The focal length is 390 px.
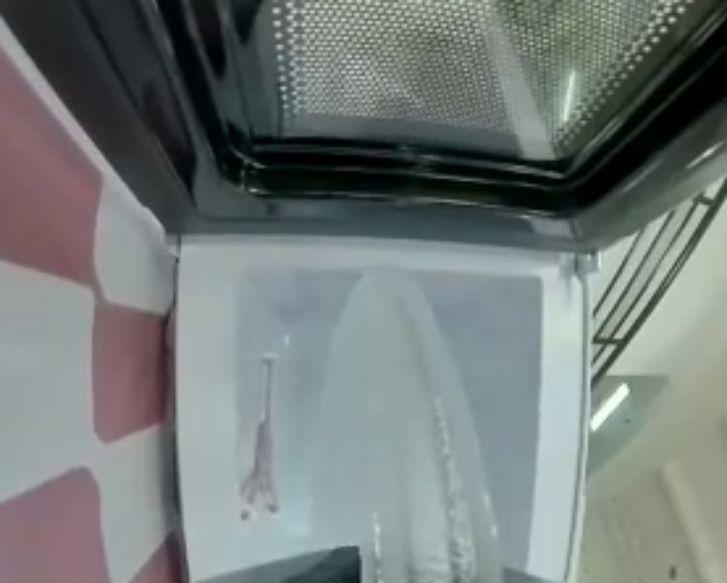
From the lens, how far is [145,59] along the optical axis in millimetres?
99

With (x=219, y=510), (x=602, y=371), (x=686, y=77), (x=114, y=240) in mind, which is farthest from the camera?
(x=602, y=371)

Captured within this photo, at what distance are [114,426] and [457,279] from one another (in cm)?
18.6

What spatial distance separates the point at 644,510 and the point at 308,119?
590.5 centimetres

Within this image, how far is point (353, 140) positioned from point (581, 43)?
0.301 feet

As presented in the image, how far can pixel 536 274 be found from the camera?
22.4 centimetres

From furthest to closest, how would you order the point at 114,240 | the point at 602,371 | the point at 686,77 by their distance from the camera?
the point at 602,371, the point at 114,240, the point at 686,77

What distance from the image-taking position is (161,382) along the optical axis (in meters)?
0.187

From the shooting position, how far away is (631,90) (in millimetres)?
124

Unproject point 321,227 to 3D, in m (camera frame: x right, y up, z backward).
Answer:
(-0.020, 0.031, -0.193)

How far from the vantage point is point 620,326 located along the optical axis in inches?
125.09

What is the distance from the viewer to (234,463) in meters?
0.196

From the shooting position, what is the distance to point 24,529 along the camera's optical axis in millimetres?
80

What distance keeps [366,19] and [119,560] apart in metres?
0.213

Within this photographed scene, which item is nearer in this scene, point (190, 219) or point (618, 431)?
point (190, 219)

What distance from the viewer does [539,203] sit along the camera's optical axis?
0.175m

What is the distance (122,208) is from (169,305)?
0.206 feet

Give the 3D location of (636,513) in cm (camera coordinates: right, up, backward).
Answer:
(358.8, -277.2, -399.2)

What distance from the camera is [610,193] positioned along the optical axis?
15.8 cm

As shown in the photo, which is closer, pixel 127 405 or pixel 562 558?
pixel 127 405

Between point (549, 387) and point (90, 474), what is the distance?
23.1cm

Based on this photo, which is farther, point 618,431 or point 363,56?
point 618,431

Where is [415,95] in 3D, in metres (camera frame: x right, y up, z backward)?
(0.019, 0.073, -0.143)
